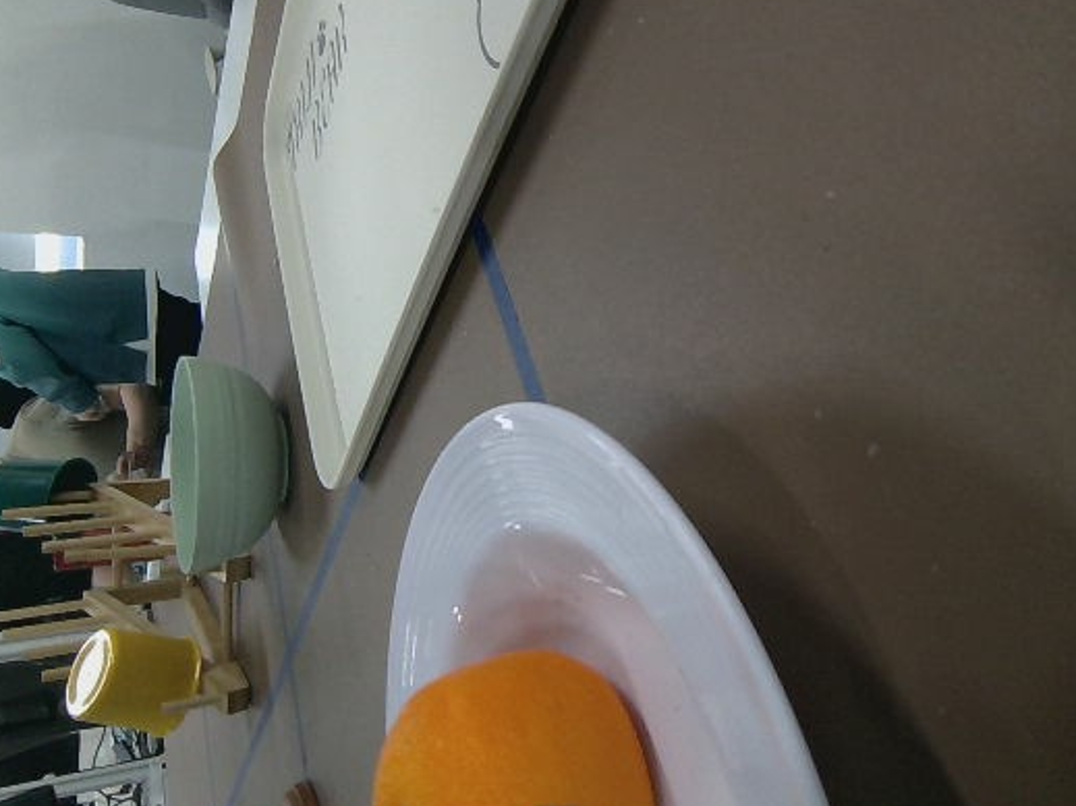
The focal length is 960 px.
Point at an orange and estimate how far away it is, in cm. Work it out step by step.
Pixel: (521, 740)
Edges: (384, 742), (639, 742)
Apparent size = 639 - 384 = 255 px
Actual size ~ 6.1 cm
Depth = focal length * actual size / apparent size = 960 * 6.1 / 255 = 23.0 cm
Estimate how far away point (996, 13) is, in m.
0.153
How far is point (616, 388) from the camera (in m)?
0.256
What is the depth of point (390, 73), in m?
0.412
